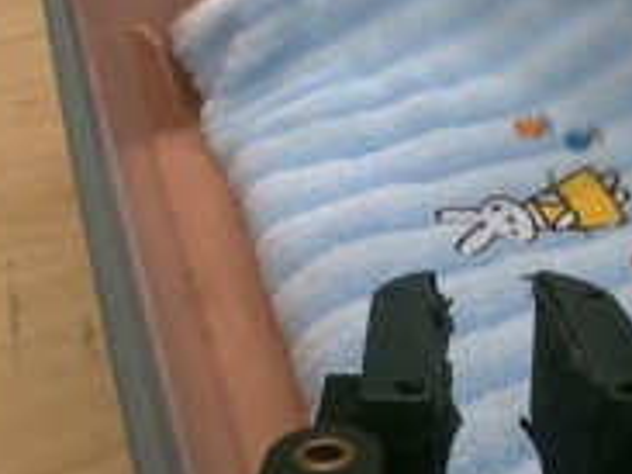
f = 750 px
**Question:** Identify whichever of the spot at pixel (409, 326) and the spot at pixel (385, 250) lies farther from the camera. Answer in a sentence.
**Answer:** Between the spot at pixel (409, 326) and the spot at pixel (385, 250), the greater distance from the camera belongs to the spot at pixel (385, 250).

**Question:** Please report the distance between the lens and the spot at pixel (74, 150). Give it in centimeters. Answer in a sentence.
**Answer:** The camera sees the spot at pixel (74, 150) at a depth of 15.1 cm.

**Question:** Ranking the spot at pixel (81, 43) and the spot at pixel (302, 181) by distance from the camera, which comes out farther? Answer in a sentence.
**Answer:** Comparing the spot at pixel (81, 43) with the spot at pixel (302, 181), the object at greater depth is the spot at pixel (302, 181).

**Question:** In this picture, how far from the camera is the spot at pixel (443, 147), in centimeters? Answer in a sentence.
**Answer:** The spot at pixel (443, 147) is at a depth of 23.8 cm.

**Question:** Using depth, how far is the spot at pixel (302, 181) from the spot at pixel (443, 147), in centimeters? Answer in a sentence.
**Answer:** Measured in 3D, the distance from the spot at pixel (302, 181) to the spot at pixel (443, 147) is 4.7 cm.

**Question:** Need depth of the spot at pixel (15, 358) from the camera. Give it in centimeters. Answer in a sentence.
**Answer:** Looking through the camera, the spot at pixel (15, 358) is about 23.0 cm away.

**Question:** Estimate the true distance between the spot at pixel (74, 150) and the spot at pixel (15, 358). Give it in centimeters. Answer in a sentence.
**Answer:** From the spot at pixel (74, 150) to the spot at pixel (15, 358) it is 10.3 cm.

**Question:** How far do you reckon the spot at pixel (81, 43) is from the spot at pixel (385, 250), in centimeters? Answer in a sentence.
**Answer:** The straight-line distance between the spot at pixel (81, 43) and the spot at pixel (385, 250) is 9.2 cm.

